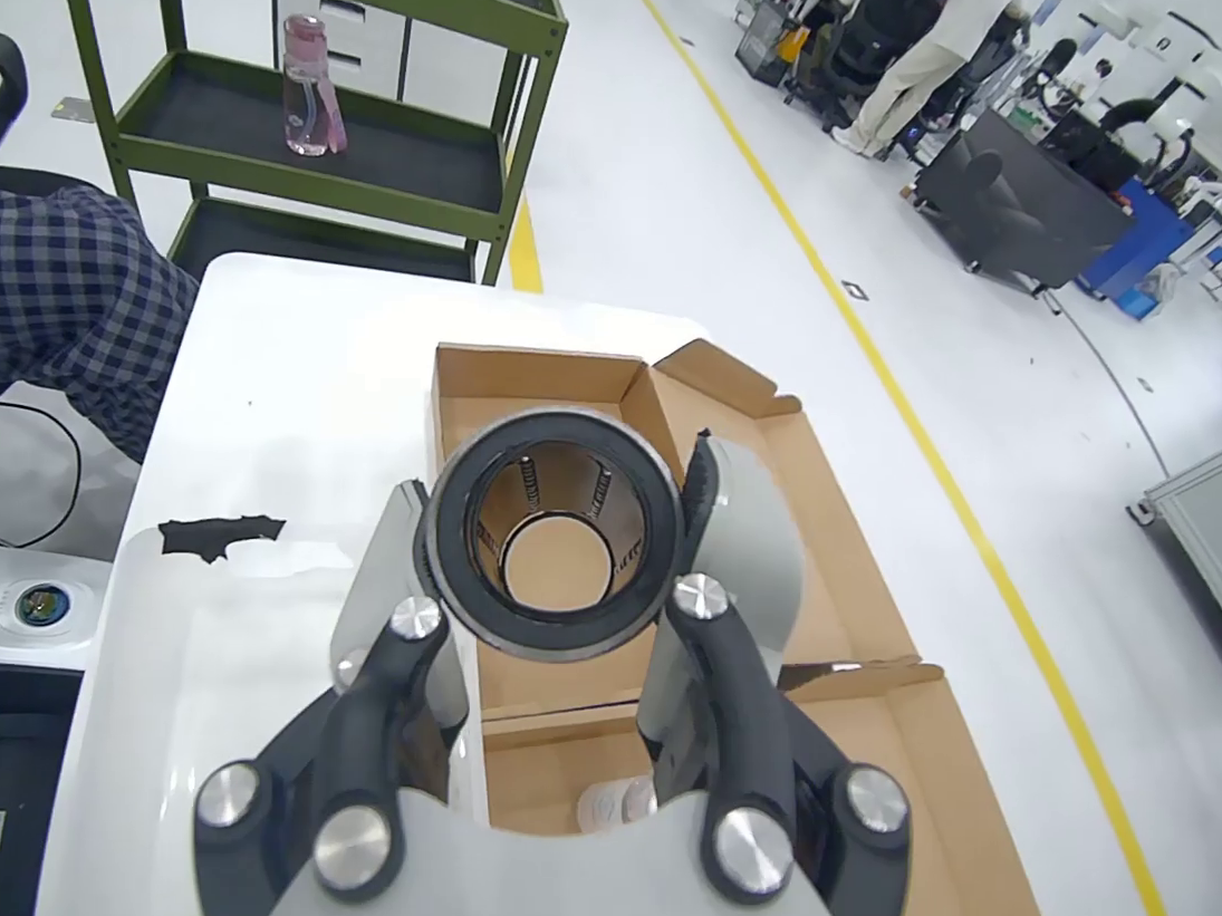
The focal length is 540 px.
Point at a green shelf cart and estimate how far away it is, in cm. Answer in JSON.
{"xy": [416, 155], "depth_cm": 103.9}
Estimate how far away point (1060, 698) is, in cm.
130.8
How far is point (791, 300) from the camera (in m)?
1.928
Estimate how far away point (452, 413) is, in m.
0.518
